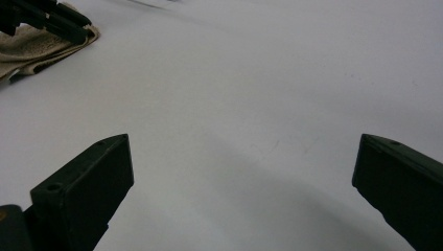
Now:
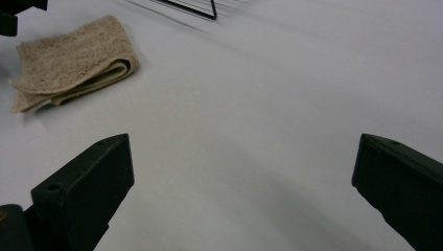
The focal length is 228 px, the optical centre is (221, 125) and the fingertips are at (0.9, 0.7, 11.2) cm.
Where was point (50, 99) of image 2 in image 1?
[19, 69]
